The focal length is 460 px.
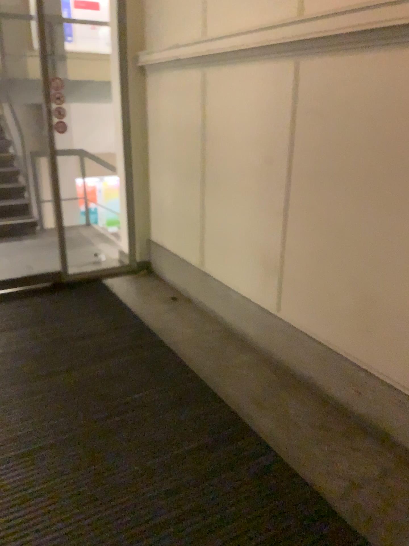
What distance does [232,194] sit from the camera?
2908mm

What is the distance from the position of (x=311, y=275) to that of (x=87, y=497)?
1.46 meters

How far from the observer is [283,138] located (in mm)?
2398

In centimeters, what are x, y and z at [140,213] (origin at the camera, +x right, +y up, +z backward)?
(-59, 50, -428)

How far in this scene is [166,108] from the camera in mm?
3527

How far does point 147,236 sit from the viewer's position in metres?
4.30

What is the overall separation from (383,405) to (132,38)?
141 inches

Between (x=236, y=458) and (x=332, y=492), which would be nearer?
(x=332, y=492)

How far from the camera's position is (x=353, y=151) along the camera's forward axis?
200cm

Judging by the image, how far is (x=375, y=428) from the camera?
7.03 ft

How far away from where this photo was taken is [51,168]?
3.59 meters

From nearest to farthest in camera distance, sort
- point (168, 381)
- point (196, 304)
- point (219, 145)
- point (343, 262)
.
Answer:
point (343, 262)
point (168, 381)
point (219, 145)
point (196, 304)

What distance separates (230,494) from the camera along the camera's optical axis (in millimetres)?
1809

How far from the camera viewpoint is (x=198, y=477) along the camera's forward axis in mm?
1894

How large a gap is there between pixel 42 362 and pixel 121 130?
7.66 ft

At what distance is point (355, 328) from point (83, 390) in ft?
4.77

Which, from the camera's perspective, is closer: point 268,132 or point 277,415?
point 277,415

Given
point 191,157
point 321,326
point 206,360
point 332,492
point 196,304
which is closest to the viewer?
point 332,492

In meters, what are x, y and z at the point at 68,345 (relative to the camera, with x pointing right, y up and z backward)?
(-0.87, -0.50, -2.93)

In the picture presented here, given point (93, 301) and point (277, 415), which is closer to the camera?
point (277, 415)

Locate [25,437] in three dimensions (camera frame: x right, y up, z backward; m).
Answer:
(-0.83, -0.79, -2.12)

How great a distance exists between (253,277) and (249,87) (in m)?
1.11

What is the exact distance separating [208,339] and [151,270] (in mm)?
1403
